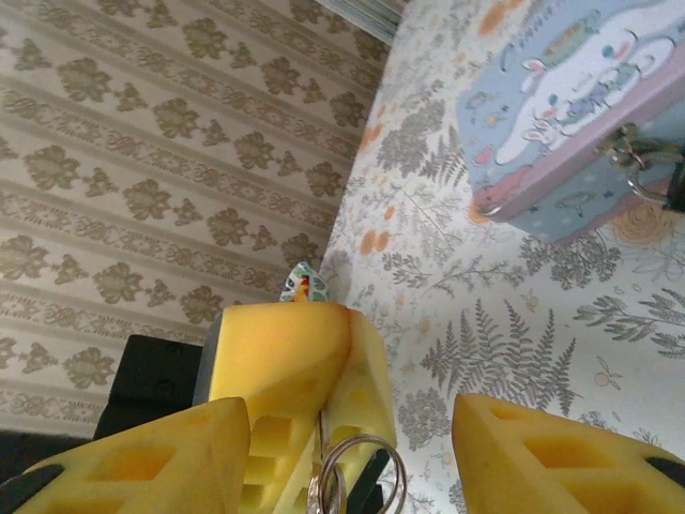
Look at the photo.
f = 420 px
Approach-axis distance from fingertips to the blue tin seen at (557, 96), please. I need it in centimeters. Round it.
19 centimeters
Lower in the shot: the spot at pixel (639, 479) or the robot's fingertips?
the spot at pixel (639, 479)
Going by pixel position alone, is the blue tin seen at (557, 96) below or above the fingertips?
above
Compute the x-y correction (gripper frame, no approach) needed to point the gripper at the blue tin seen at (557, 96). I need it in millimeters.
126 millimeters to the right, then 54 millimeters up
